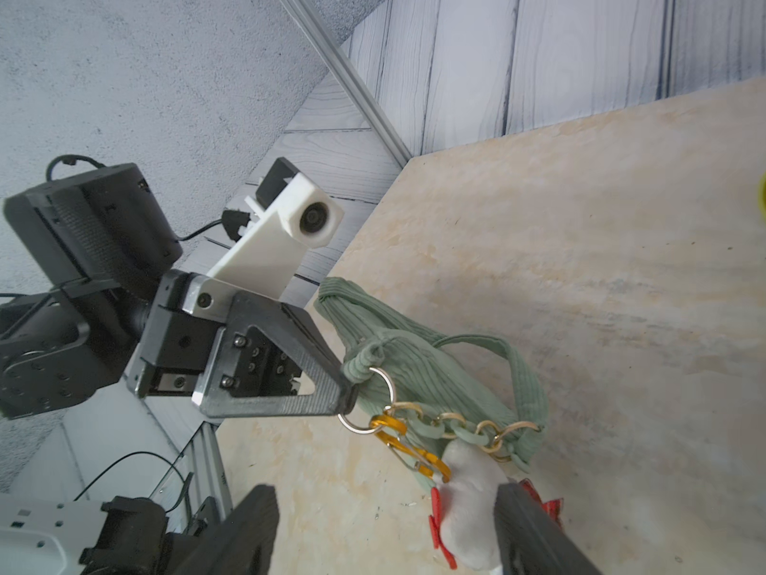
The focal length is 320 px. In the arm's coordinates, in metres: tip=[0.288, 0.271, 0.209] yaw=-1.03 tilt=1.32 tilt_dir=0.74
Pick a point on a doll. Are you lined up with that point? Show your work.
Doll: pixel (469, 503)
Going straight down, the gripper lands at: (489, 540)
Error right in the picture ~ -0.004 m
Error up in the picture ~ 0.013 m
Picture right, in the arm's axes = (cos(yaw), sin(yaw)) = (cos(-1.03), sin(-1.03)) = (0.515, -0.857)
Picture up, in the arm's axes = (-sin(yaw), cos(yaw)) = (0.857, 0.515)
Move = error right * picture right + error up * picture up = -0.004 * (0.515, -0.857) + 0.013 * (0.857, 0.515) = (0.009, 0.010) m
Goal = tip + move = (0.288, 0.271) + (0.009, 0.010) = (0.297, 0.281) m
Length of the move = sqrt(0.009**2 + 0.010**2) = 0.013 m
Lined up (within 0.02 m)? 0.013 < 0.02, so yes
